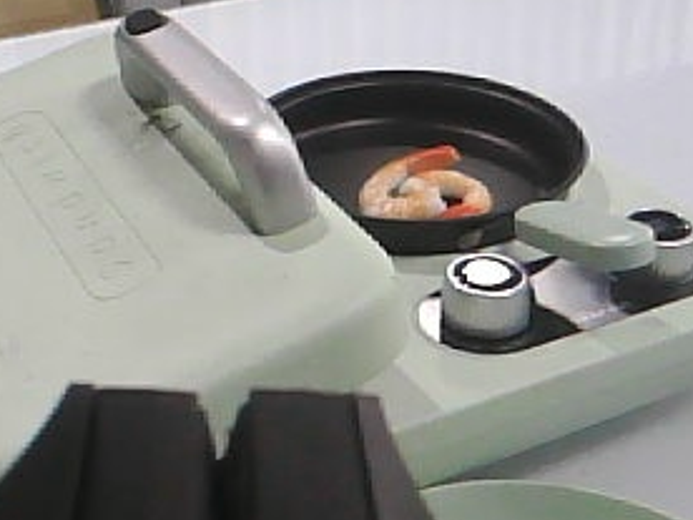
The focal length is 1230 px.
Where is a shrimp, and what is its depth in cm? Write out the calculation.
Pixel: (415, 184)
Edge pixels: (363, 187), (476, 180)
Apparent size = √((476 − 363)² + (187 − 180)²) = 113 px
True size ≈ 5.4 cm
Distance = focal length × true size ÷ apparent size = 1230 × 5.4 ÷ 113 = 58.8 cm
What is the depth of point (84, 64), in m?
0.56
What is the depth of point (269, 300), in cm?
40.6
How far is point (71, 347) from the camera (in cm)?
40.7
